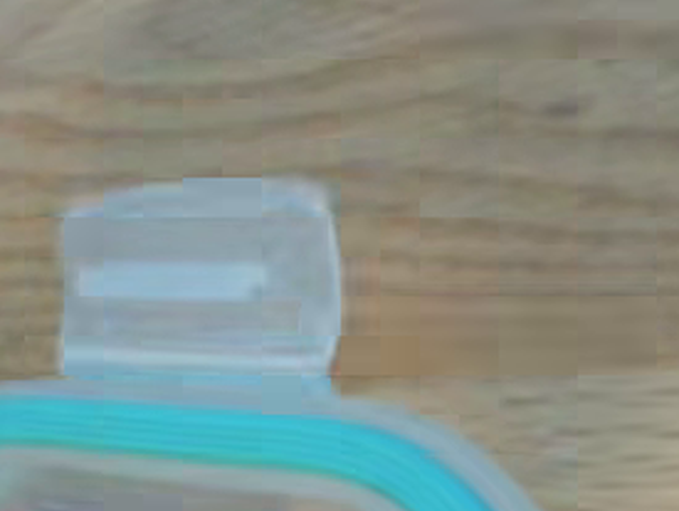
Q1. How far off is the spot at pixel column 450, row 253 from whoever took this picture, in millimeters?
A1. 210mm

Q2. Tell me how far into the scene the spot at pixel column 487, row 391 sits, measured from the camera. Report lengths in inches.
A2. 8.1in

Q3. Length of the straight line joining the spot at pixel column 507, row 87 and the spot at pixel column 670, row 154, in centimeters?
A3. 2.4cm

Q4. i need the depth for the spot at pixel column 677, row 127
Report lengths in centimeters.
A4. 20.2cm

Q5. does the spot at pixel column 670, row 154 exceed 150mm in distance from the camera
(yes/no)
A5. yes

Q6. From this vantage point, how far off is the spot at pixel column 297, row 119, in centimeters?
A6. 22.0cm

